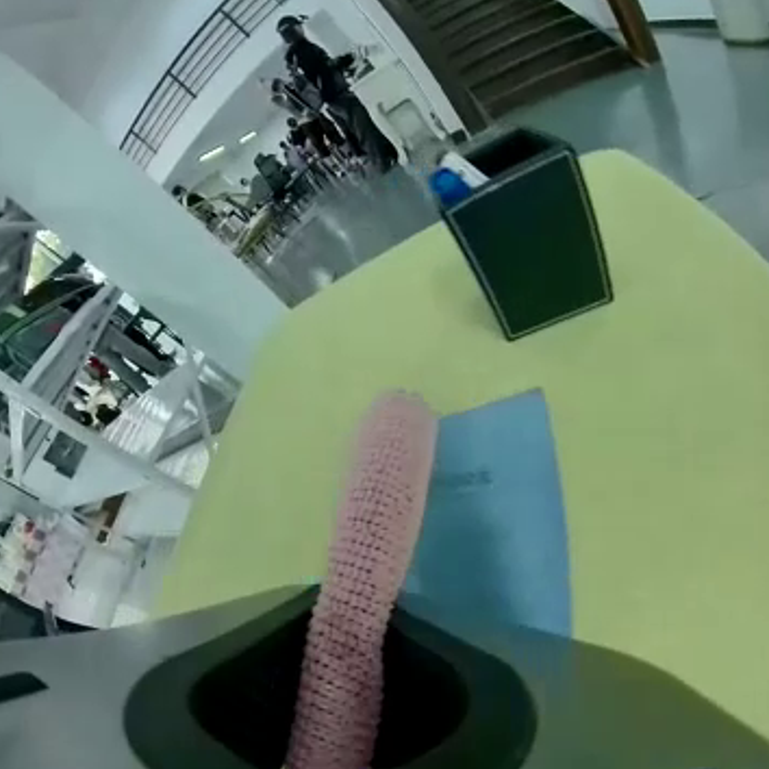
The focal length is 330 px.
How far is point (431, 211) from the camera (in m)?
1.38
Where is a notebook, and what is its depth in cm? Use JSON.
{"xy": [500, 513], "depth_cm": 16.1}
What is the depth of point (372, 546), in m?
0.09
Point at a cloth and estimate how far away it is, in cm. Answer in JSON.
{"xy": [381, 498], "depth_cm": 9.2}
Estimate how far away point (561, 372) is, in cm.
18.8
